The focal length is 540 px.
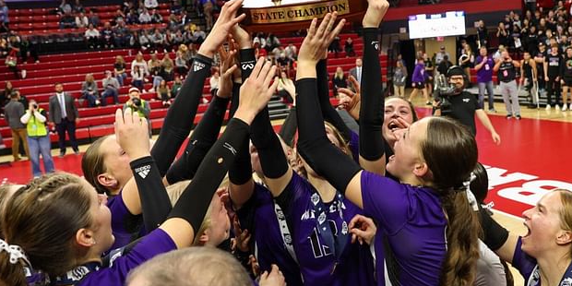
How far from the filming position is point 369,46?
74.5 inches

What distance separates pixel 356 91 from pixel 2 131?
42.6 ft

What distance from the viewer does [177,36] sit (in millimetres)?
19183

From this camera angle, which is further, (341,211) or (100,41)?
(100,41)

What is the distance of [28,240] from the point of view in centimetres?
148

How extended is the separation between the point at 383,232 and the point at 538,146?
8687 millimetres

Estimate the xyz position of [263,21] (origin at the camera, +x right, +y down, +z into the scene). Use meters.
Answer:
(-0.08, -0.44, 1.96)

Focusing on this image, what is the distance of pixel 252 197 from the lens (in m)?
2.39

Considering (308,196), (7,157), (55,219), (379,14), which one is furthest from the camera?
(7,157)

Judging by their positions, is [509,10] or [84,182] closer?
[84,182]

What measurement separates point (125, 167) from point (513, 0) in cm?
2095

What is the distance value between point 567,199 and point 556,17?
59.4 feet

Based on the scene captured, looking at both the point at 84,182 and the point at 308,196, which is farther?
the point at 308,196

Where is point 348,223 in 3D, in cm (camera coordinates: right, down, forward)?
(25, 33, 218)

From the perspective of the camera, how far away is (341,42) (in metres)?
21.1

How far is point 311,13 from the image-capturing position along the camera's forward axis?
1889 mm

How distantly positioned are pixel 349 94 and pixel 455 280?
141 cm

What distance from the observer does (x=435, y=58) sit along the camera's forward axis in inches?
740

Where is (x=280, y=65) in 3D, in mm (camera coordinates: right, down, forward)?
(-194, -2514, 17397)

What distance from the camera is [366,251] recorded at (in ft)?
7.23

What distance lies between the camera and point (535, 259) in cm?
213

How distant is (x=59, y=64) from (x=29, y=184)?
17.5m

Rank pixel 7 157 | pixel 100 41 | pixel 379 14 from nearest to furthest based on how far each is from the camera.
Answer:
pixel 379 14 < pixel 7 157 < pixel 100 41
